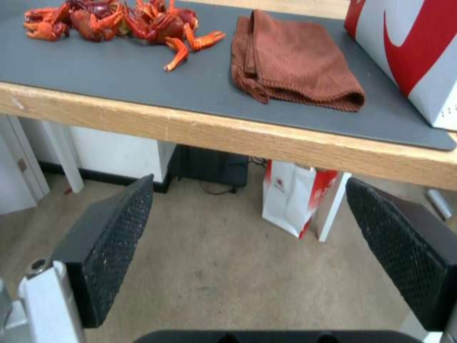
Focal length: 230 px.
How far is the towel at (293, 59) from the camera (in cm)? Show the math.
True span ≈ 14.4 cm
Opposite edges: (231, 54), (347, 65)
Span in the image = √((347 − 231)² + (65 − 54)²) = 117 px
Distance from the camera = focal length × true span ÷ span in the image = 230 × 14.4 ÷ 117 = 28.3 cm
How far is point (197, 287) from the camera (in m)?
0.894
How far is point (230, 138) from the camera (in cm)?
21.3
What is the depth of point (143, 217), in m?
0.112
